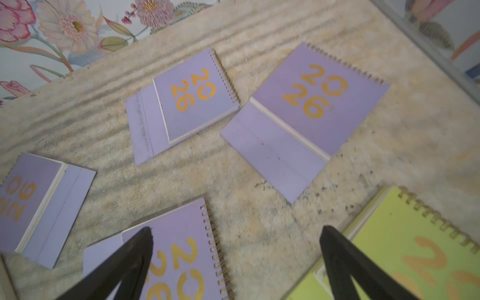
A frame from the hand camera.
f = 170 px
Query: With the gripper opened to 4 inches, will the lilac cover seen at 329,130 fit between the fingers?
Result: No.
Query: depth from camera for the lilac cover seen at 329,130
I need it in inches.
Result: 9.4 inches.
